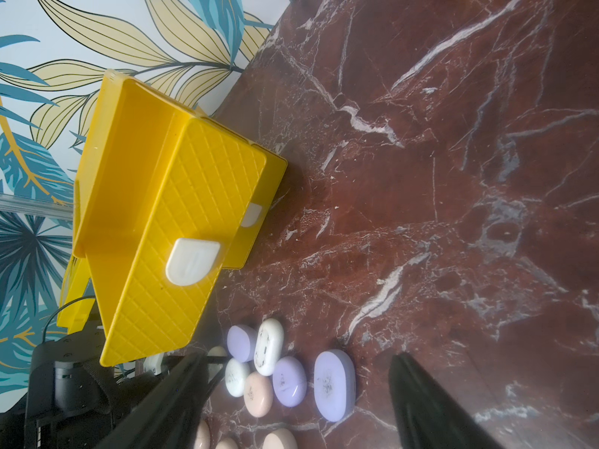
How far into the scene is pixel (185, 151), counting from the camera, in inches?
It's about 6.2 inches away.
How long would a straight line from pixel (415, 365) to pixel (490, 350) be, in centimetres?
Best guess: 16.8 centimetres.
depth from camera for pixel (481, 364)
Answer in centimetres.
20.3 centimetres or so.
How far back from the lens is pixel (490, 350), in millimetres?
The camera is 201 millimetres from pixel (490, 350).
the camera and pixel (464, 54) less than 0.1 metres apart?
Nope
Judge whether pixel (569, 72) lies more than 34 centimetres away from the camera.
Nope
